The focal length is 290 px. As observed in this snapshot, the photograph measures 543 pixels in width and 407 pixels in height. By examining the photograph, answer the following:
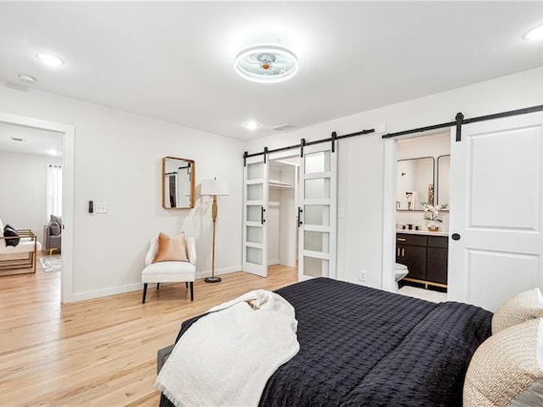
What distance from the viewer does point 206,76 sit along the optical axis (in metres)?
2.76

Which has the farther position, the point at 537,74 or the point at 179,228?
the point at 179,228

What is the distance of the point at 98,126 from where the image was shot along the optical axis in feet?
11.7

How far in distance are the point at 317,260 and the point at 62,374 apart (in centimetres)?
316

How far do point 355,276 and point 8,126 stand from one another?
5954 mm

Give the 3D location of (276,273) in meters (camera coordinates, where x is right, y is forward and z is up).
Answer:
(0.08, 5.26, -1.27)

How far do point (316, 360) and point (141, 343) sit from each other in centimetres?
186

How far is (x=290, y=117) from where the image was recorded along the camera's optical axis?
4.05 meters

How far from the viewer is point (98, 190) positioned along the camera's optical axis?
3589mm

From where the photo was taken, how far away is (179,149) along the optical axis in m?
4.43

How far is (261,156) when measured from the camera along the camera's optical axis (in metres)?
5.08

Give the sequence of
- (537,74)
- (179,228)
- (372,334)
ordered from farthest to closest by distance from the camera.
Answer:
1. (179,228)
2. (537,74)
3. (372,334)

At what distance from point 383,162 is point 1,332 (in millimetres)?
4345

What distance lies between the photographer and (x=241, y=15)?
1882 millimetres

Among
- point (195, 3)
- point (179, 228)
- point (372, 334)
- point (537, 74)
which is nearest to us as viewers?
point (372, 334)

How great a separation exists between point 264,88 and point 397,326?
2512 millimetres

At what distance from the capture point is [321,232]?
4.22 meters

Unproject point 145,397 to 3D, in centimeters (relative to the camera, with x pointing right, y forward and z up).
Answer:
(-78, 175, -120)

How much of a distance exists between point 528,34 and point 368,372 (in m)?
2.58

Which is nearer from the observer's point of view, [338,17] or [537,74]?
[338,17]

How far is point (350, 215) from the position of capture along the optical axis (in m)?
3.90

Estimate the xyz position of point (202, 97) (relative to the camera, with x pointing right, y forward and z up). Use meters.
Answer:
(-0.81, 3.30, 1.22)

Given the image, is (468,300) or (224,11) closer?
(224,11)
